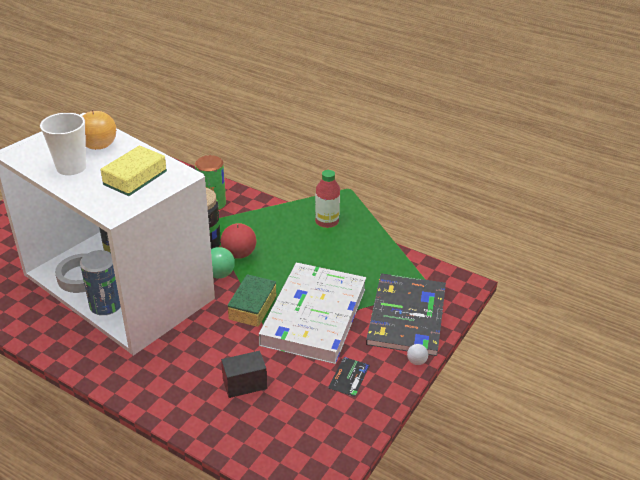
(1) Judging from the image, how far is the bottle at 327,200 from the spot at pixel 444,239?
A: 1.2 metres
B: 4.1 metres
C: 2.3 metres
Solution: A
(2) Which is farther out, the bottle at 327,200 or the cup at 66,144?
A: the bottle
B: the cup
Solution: A
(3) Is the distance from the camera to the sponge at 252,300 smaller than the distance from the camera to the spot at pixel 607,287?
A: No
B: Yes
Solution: B
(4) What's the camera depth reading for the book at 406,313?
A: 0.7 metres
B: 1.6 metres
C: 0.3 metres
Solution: B
